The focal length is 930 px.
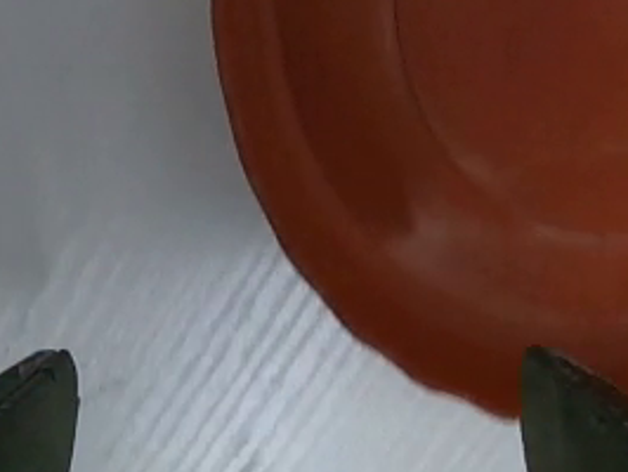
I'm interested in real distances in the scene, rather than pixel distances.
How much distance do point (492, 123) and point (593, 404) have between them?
0.067 metres

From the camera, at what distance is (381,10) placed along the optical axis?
0.507ft

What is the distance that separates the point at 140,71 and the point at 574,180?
0.276 feet

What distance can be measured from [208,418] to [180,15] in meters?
0.076

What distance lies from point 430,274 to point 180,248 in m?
0.047

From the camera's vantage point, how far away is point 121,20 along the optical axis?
14.6cm

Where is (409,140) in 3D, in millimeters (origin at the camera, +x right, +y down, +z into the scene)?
(17, -17, 164)

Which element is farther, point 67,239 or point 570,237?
point 570,237

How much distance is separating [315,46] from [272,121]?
0.014 m

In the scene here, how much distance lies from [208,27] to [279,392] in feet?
0.234

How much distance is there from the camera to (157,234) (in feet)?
0.527

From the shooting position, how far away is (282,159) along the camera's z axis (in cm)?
15.4

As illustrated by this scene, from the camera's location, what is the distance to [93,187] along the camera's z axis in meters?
0.155

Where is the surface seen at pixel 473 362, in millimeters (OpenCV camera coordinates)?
(30, 24, 177)

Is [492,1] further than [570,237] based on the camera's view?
No

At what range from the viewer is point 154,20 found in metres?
0.147

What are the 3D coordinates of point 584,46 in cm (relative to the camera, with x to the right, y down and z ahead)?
(4.9, -3.4, 16.8)

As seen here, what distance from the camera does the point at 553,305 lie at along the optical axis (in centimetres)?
18.5

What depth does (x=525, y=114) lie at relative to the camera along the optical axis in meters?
0.170

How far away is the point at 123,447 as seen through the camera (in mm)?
174
